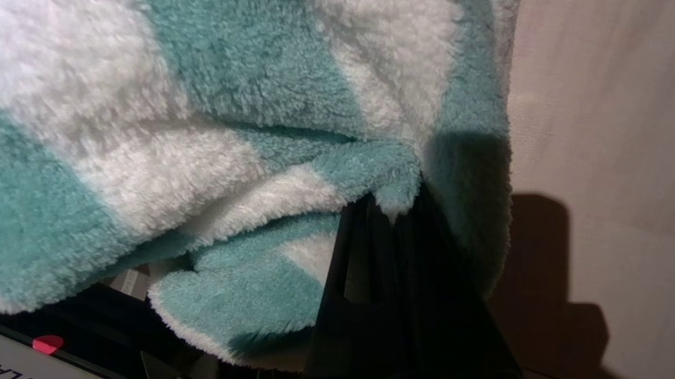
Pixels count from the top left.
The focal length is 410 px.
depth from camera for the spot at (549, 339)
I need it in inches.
Approximately 6.7 in.
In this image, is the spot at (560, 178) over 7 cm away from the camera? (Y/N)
Y
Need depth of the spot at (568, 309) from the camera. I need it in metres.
0.166 m.
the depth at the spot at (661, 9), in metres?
I'd estimate 0.154 m.
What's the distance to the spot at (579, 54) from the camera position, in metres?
I'd estimate 0.160 m.
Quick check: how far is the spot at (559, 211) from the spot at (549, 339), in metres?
Just about 0.056 m.
